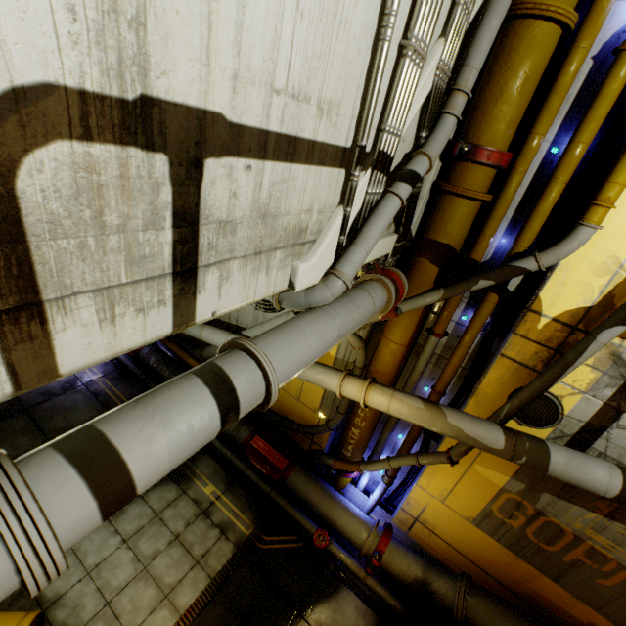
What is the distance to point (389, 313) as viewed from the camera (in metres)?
4.73

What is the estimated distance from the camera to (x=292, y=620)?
21.3 ft

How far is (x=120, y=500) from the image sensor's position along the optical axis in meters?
1.60

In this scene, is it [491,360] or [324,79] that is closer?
[324,79]

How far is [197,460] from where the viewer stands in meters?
8.95

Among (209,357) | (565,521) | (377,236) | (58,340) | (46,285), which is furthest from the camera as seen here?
(209,357)

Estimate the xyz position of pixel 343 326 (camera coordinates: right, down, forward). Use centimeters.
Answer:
(33, 14, 338)

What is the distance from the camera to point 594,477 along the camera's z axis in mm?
4316

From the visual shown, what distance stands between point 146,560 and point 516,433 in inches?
311

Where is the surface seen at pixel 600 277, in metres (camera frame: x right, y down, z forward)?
(4.17, -0.52, 4.55)

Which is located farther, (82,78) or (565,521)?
(565,521)

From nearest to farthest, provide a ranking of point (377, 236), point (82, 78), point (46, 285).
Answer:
point (82, 78)
point (46, 285)
point (377, 236)

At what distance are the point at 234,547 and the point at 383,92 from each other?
30.0 ft

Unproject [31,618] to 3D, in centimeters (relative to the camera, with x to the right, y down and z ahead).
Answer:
(-472, 513, 525)

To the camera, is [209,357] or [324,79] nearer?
[324,79]

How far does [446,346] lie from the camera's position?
660 cm

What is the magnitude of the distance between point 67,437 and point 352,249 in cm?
282

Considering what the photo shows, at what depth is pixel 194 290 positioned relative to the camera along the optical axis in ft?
7.09

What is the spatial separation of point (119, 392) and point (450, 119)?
1150 cm

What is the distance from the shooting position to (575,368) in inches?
185

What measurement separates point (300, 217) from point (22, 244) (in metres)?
1.95

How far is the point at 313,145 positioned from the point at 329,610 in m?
8.86

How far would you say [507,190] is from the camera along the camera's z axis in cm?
488
